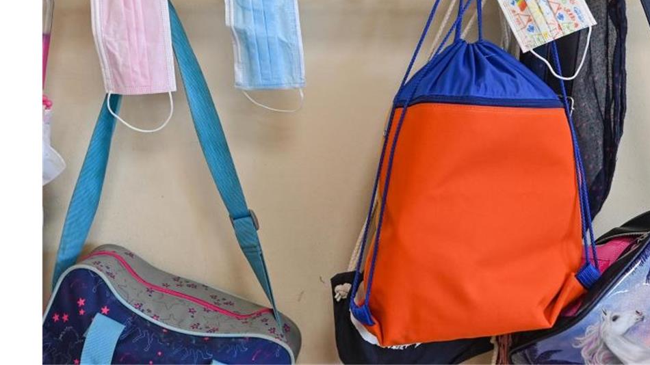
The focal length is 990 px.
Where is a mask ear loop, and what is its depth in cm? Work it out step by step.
Pixel: (135, 128)
Edges: (111, 114), (171, 117)
Size in pixels = sqrt((171 - 111)^2 + (117 - 114)^2) = 60 px
Physical size: about 7.9 cm
Depth = focal length * physical size / size in pixels = 990 * 7.9 / 60 = 130.3 cm
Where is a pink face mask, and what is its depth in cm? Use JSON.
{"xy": [132, 25], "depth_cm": 122.0}
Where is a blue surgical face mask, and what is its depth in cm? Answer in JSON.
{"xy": [263, 20], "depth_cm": 121.8}
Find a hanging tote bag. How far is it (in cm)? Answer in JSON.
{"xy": [472, 200], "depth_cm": 115.9}
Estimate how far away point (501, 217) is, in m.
1.163
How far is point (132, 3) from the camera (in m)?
1.218
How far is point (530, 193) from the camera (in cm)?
117.3
